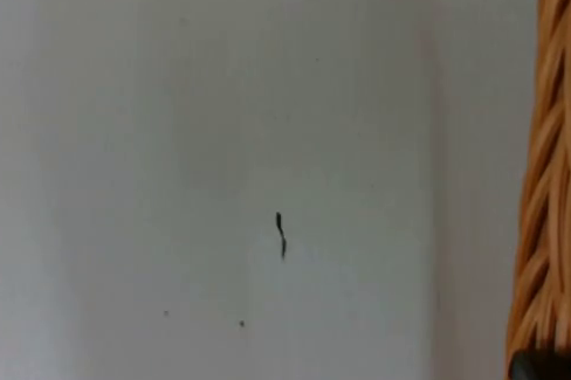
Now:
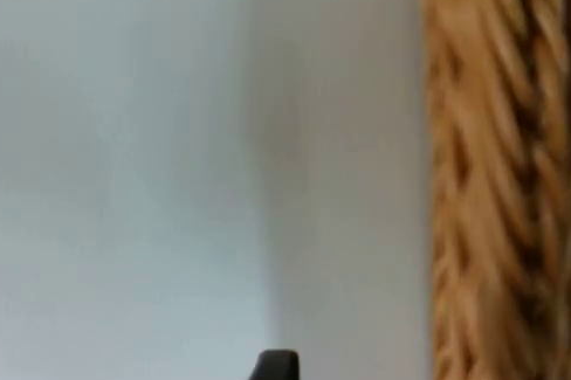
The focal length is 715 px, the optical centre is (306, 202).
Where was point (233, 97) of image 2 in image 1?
out of view
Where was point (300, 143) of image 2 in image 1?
out of view
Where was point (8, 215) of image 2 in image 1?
out of view
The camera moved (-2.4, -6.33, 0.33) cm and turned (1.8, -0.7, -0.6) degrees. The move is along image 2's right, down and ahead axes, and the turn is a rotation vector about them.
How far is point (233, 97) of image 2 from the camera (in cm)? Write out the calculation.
In image 1: out of view, so can't triangulate
Estimated depth ≈ 17.3 cm
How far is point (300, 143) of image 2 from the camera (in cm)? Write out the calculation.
In image 1: out of view, so can't triangulate
Estimated depth ≈ 18.1 cm
